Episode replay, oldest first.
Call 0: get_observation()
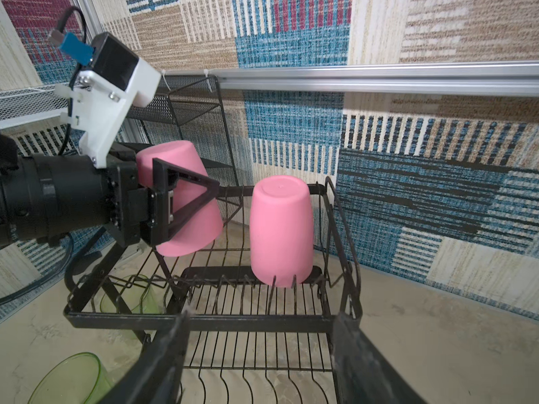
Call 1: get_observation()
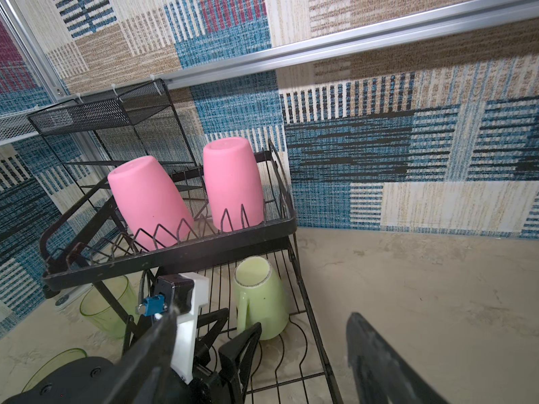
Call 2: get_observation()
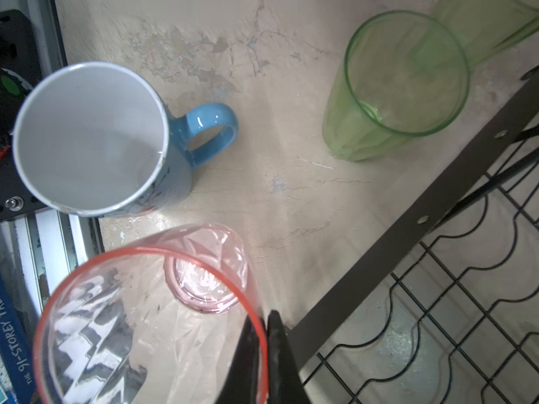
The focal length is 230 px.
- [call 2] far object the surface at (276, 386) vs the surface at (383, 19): surface at (383, 19)
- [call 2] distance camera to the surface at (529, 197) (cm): 22.5
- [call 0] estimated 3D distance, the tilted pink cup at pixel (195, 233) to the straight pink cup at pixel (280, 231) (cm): 9.2
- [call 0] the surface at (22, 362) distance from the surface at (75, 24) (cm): 70.6
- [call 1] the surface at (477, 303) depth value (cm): 38.2
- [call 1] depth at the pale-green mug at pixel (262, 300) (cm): 33.0
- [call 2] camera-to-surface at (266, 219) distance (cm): 22.6
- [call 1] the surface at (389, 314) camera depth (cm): 39.2
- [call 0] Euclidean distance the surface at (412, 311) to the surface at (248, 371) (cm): 32.3
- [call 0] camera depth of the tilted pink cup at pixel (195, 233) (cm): 24.3
